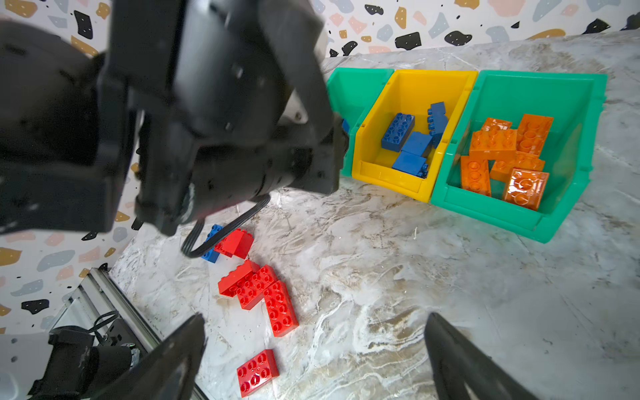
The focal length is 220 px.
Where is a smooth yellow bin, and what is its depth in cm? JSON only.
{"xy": [414, 89], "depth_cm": 37.1}
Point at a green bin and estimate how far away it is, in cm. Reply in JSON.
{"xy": [507, 95], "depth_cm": 30.3}
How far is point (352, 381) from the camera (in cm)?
26.6
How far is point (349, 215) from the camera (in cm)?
36.8
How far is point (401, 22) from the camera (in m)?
0.49
